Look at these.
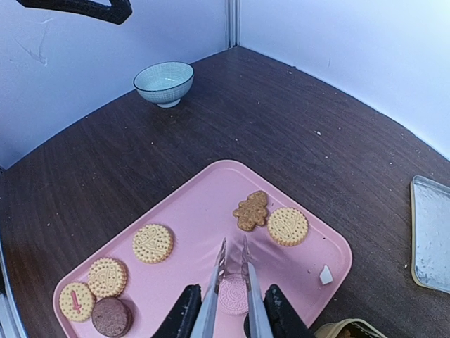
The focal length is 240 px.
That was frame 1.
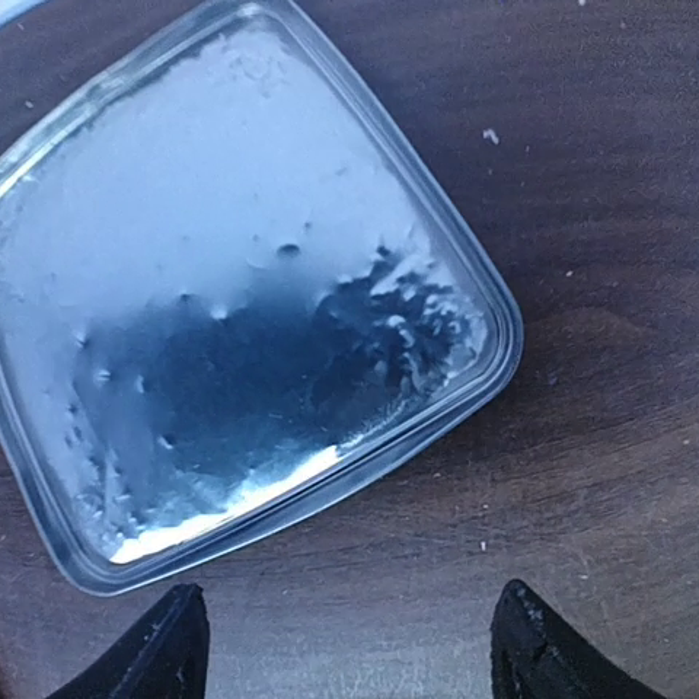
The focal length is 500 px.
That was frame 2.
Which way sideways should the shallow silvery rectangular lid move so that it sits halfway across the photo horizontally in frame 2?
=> right
